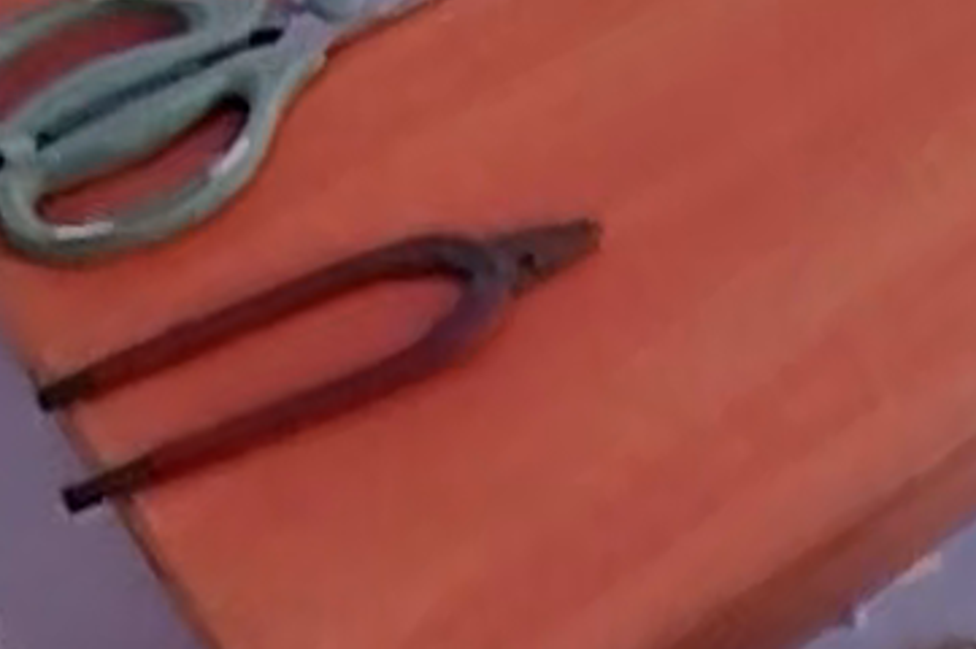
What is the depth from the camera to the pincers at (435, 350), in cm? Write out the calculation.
Opposite edges: (66, 505), (597, 223)
Actual size across the view ≈ 16.9 cm
Size in the image = √((597 - 66)² + (505 - 223)²) = 601 px
Focal length ≈ 2120 px
Distance = focal length · actual size / size in the image = 2120 · 16.9 / 601 = 59.6 cm
